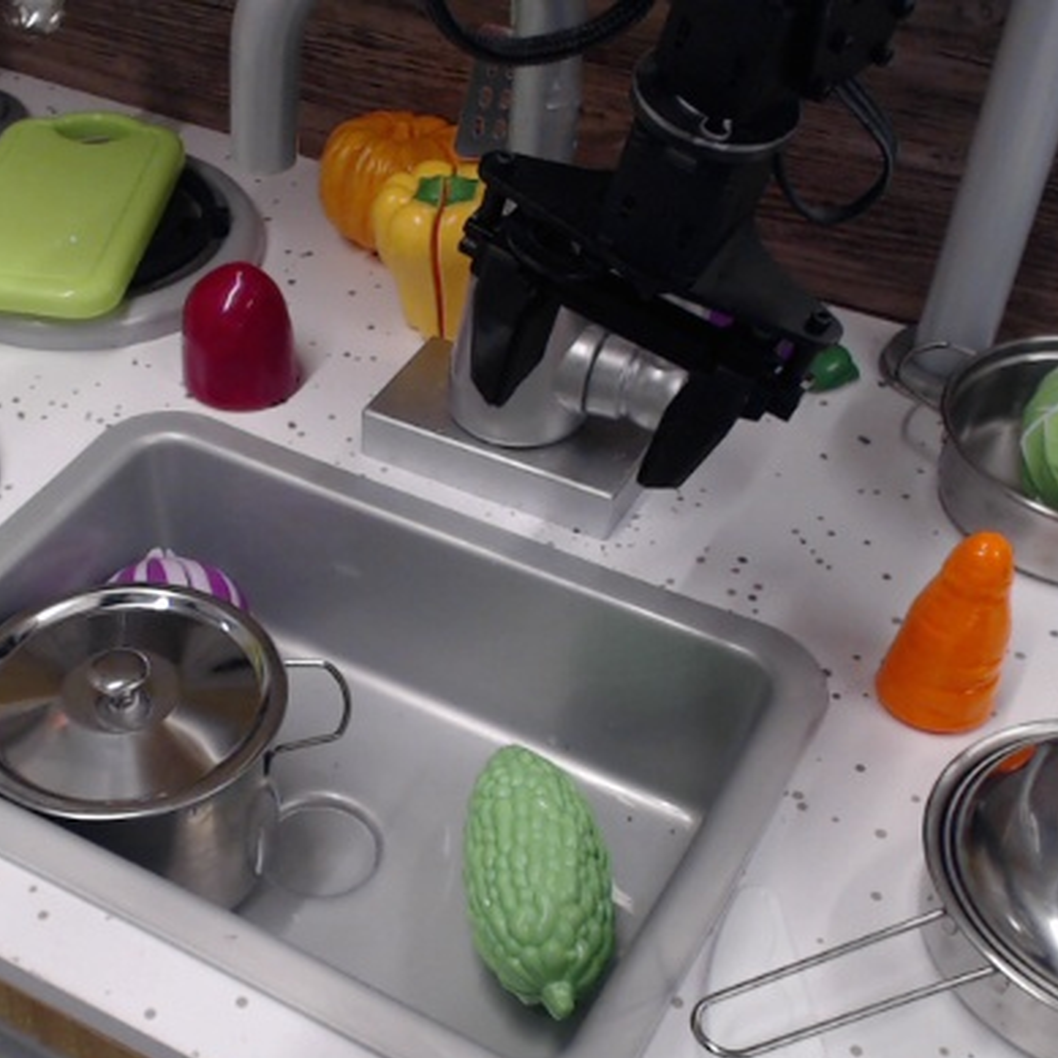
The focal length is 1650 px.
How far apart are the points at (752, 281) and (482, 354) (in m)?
0.079
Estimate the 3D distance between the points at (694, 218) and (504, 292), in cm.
6.1
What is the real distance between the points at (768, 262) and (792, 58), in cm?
6.7
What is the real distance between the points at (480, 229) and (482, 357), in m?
0.037
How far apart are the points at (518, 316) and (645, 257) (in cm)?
4.4
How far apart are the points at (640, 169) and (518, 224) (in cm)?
4.6
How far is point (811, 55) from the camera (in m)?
0.358
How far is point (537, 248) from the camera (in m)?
0.443
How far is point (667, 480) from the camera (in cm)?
45.9
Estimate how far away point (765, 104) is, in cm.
37.5
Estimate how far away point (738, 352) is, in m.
0.426
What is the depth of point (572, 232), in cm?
42.4
